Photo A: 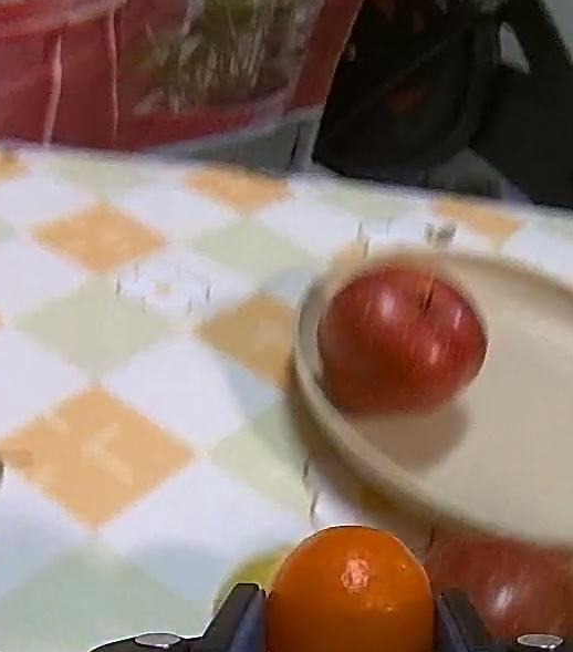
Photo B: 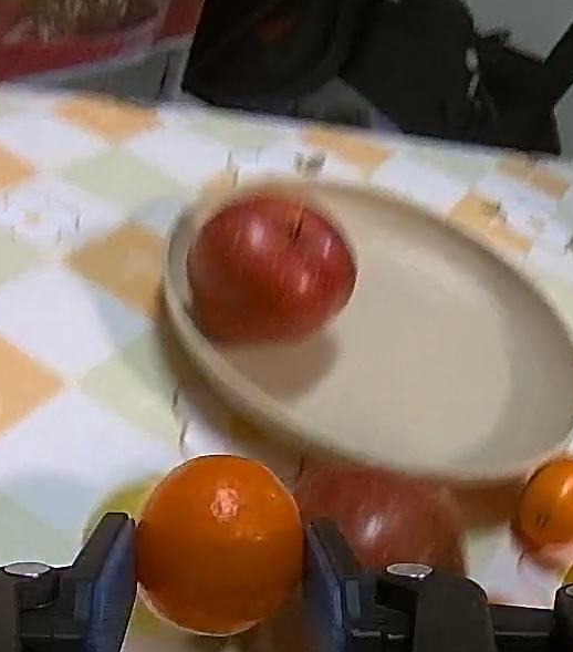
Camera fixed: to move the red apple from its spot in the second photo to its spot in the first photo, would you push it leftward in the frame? no
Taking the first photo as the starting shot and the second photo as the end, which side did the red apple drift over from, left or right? right
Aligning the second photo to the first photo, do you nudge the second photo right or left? right
